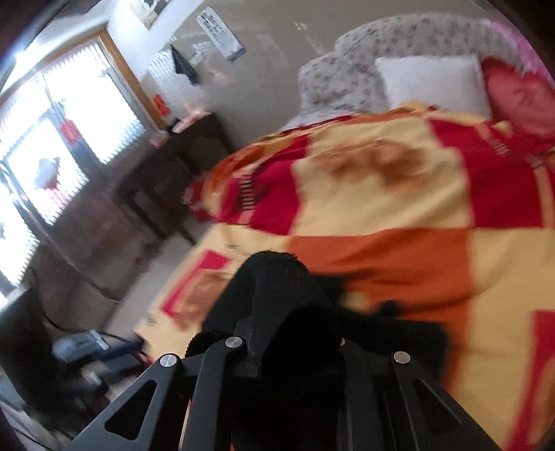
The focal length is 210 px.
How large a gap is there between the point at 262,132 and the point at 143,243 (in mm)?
1691

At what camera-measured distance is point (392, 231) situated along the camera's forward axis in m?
0.221

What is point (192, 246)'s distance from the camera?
1.591m

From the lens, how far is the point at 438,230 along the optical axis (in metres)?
0.191

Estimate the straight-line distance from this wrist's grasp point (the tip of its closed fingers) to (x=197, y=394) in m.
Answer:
0.084

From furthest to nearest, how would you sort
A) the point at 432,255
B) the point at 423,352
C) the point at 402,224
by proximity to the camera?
the point at 402,224
the point at 432,255
the point at 423,352

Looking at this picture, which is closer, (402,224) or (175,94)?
(402,224)

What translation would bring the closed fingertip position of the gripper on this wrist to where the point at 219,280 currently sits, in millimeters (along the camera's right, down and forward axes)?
(-94, 17, 193)

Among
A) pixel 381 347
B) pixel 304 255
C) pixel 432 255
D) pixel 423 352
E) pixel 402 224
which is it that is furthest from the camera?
pixel 304 255

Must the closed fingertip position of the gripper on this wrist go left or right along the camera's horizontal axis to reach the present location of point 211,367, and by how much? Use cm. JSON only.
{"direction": "left", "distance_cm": 2.5}

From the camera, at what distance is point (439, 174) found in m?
0.191

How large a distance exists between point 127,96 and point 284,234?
8.605 ft

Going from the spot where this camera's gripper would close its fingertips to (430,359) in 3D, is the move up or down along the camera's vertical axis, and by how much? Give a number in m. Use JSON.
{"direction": "down", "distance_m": 0.046}

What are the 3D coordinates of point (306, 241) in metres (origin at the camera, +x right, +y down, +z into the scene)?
(0.039, -0.006, 0.295)

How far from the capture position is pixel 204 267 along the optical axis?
0.366 m

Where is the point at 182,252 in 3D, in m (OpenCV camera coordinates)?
(-0.816, 0.052, 1.681)

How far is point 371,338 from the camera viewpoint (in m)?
0.143

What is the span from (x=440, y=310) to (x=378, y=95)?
787mm

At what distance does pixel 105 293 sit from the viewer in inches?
66.17

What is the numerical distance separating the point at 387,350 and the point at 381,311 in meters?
0.048

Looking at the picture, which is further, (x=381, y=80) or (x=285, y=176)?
(x=381, y=80)

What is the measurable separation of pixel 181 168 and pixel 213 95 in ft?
3.513

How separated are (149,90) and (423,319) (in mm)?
2754

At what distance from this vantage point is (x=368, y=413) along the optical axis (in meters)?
0.044

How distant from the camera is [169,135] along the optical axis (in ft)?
4.929

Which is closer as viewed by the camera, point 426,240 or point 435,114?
point 426,240

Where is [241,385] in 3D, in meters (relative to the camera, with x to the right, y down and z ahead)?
(-0.013, 0.050, 0.064)
